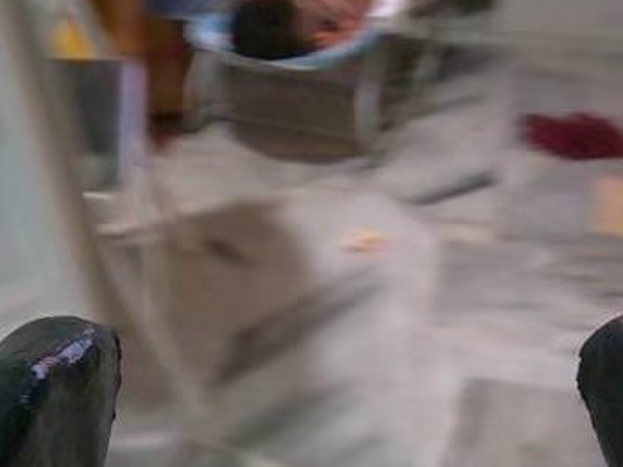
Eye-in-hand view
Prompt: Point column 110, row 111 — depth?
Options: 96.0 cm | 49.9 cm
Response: 96.0 cm

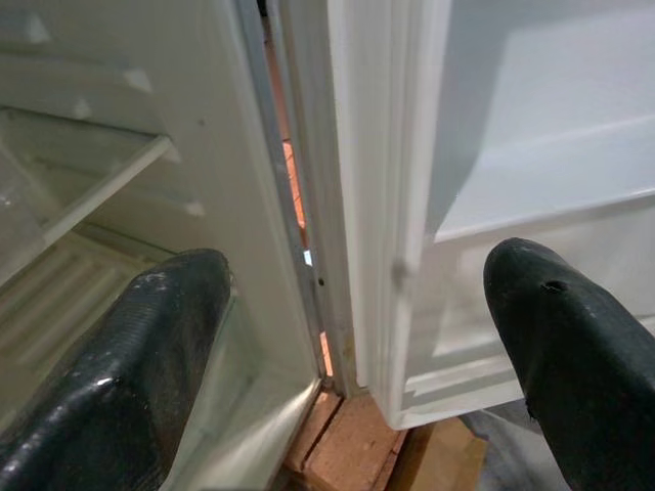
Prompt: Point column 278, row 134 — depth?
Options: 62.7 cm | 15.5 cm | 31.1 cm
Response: 31.1 cm

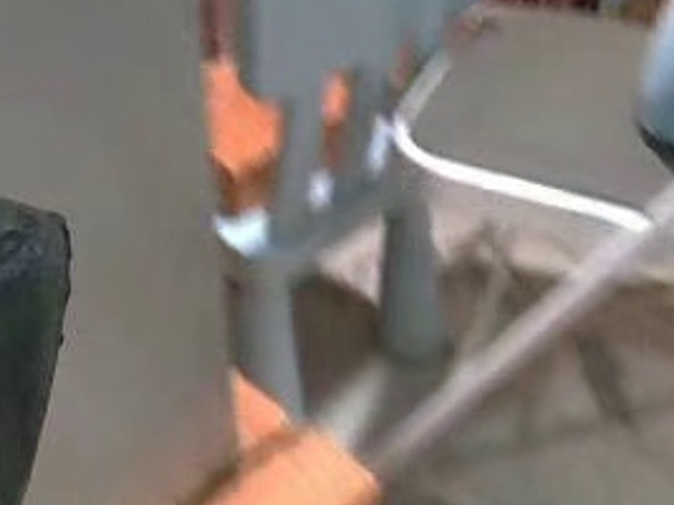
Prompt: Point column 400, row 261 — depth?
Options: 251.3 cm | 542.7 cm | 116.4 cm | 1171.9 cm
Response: 116.4 cm

